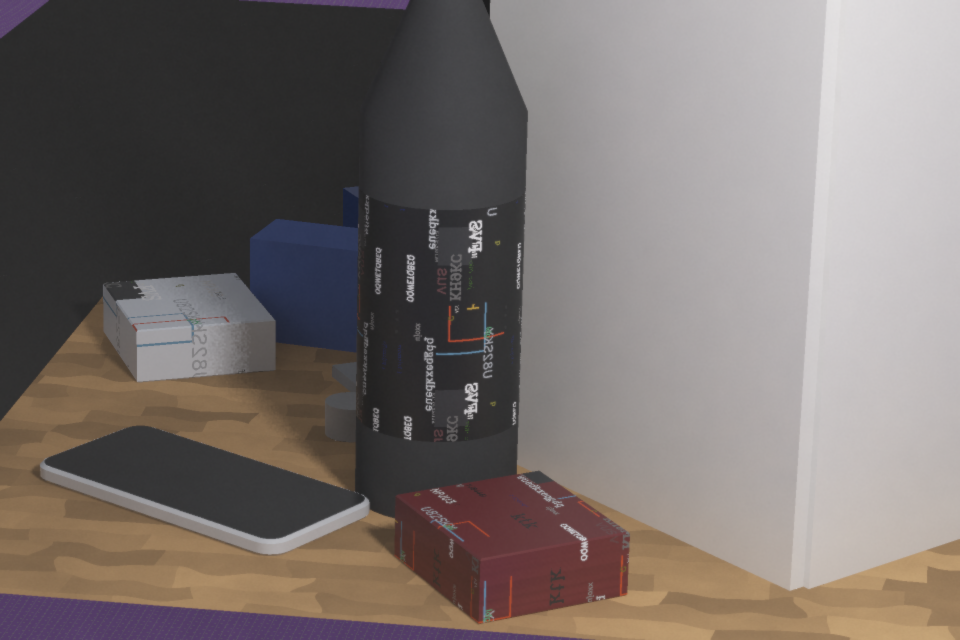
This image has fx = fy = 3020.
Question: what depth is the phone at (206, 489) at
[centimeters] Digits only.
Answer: 140

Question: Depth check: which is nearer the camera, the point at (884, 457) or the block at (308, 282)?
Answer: point at (884, 457)

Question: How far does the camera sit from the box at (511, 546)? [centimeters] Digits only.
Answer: 128

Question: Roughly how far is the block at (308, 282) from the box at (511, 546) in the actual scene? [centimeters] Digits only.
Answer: 36

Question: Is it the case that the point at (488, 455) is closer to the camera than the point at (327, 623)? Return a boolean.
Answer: True

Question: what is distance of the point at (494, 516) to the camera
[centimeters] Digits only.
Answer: 132

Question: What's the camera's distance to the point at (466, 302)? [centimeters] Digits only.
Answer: 135

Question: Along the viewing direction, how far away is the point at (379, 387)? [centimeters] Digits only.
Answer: 138

